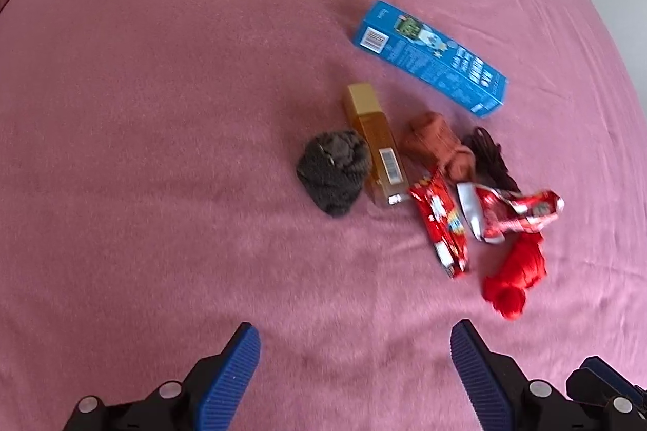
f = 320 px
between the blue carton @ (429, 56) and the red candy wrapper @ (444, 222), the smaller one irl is the red candy wrapper.
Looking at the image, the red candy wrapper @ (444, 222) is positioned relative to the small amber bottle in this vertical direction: down.
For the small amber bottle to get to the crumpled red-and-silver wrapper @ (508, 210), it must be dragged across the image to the right.
